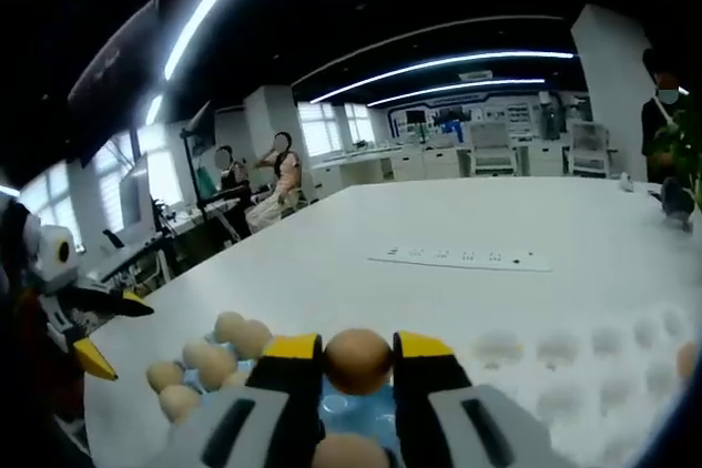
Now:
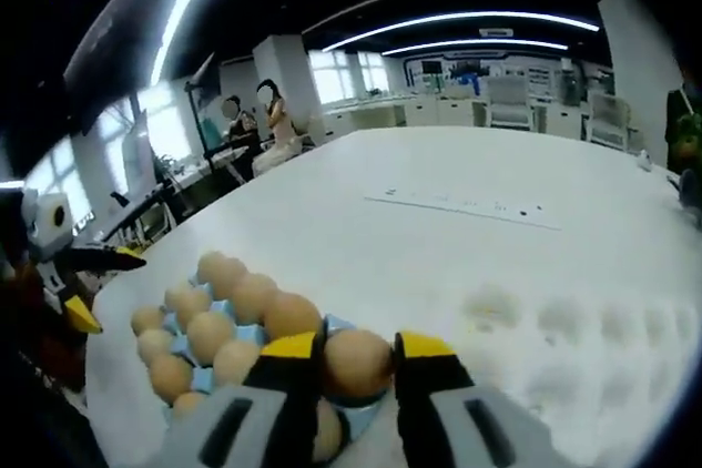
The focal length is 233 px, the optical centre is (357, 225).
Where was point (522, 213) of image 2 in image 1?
[516, 261]
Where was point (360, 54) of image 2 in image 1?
[347, 106]
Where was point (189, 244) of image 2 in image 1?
[191, 298]
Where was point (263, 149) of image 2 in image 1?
[253, 201]
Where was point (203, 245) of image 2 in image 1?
[207, 300]
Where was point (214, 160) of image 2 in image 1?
[207, 210]
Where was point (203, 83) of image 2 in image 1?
[198, 130]
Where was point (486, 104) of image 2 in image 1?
[470, 151]
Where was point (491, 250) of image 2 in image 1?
[491, 298]
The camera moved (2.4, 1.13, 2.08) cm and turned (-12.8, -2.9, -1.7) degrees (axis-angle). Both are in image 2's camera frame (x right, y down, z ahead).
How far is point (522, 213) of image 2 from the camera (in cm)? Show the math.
Same point in image 1: (516, 261)
Lens distortion: too large to triangulate
Depth ≈ 24.1 cm
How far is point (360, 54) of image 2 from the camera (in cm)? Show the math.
Same point in image 1: (347, 106)
Lens distortion: too large to triangulate
Depth ≈ 499.8 cm
